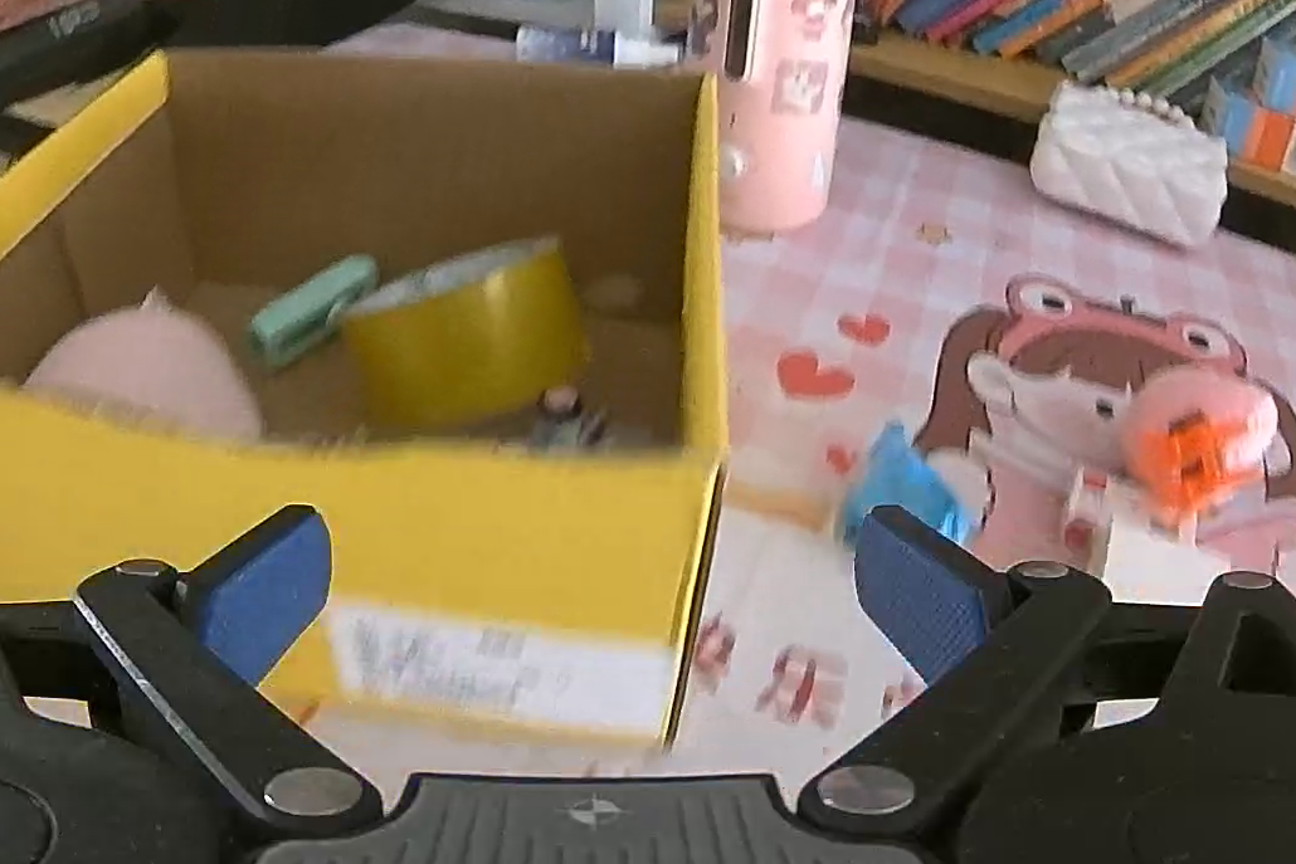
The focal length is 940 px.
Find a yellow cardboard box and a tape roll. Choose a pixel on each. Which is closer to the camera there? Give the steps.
Yellow cardboard box: pixel (422, 542), depth ≈ 19.7 cm
Tape roll: pixel (472, 335), depth ≈ 30.2 cm
Depths: 19.7 < 30.2
Closer to the camera: yellow cardboard box
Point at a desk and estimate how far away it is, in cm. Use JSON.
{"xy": [1063, 265], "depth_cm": 46.9}
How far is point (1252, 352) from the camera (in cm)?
40.6
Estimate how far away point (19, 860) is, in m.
0.04
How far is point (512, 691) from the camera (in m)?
0.23
